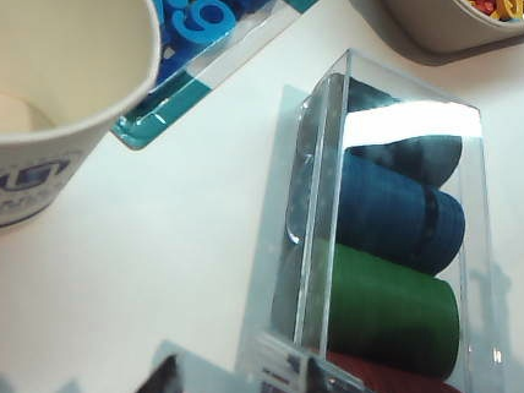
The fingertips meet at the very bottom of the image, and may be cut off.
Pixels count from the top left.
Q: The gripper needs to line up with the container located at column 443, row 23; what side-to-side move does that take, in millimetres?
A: right: 89 mm
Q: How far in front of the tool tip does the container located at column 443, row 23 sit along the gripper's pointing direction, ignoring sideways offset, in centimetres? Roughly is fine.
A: 24 cm
